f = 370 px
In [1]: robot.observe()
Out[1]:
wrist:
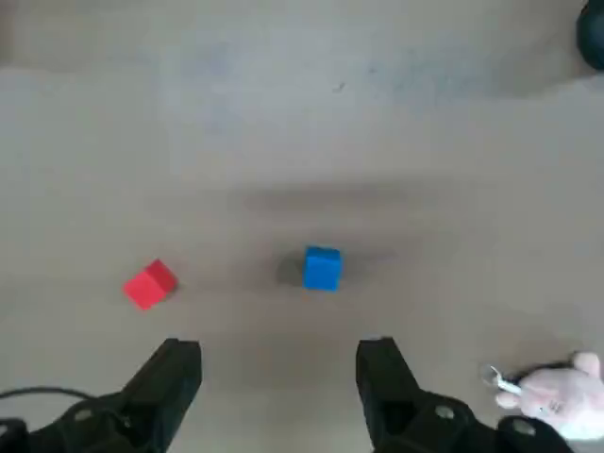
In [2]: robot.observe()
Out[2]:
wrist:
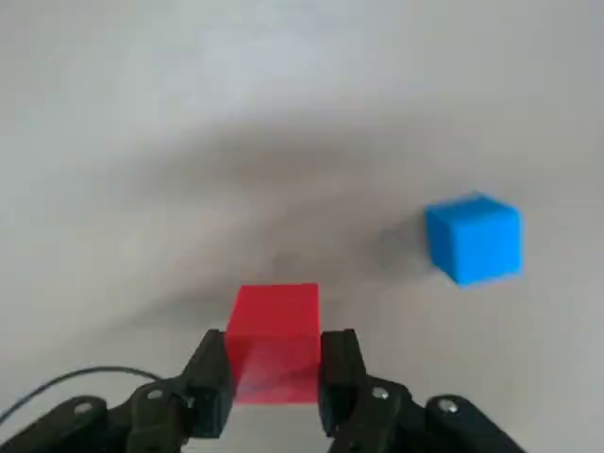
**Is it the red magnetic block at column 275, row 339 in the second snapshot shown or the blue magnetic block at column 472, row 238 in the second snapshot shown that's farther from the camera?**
That's the blue magnetic block.

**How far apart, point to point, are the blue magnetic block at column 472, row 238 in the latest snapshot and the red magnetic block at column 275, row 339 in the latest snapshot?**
117 millimeters or so.

